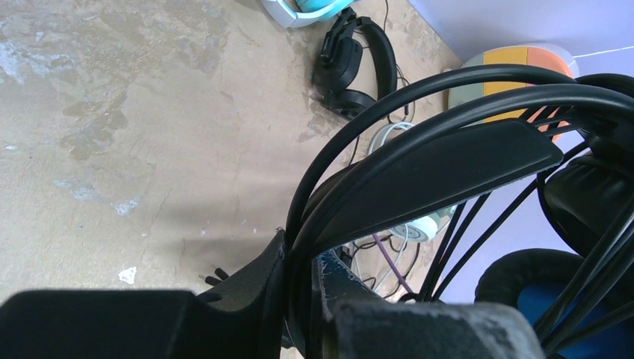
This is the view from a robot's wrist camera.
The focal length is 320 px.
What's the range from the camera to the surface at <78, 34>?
~27.6cm.
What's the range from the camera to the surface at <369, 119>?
~11.9cm.
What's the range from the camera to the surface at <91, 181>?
~29.2cm.
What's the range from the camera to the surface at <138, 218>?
~32.3cm.
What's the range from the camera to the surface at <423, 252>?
~77.6cm.
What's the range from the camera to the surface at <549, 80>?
~11.7cm.
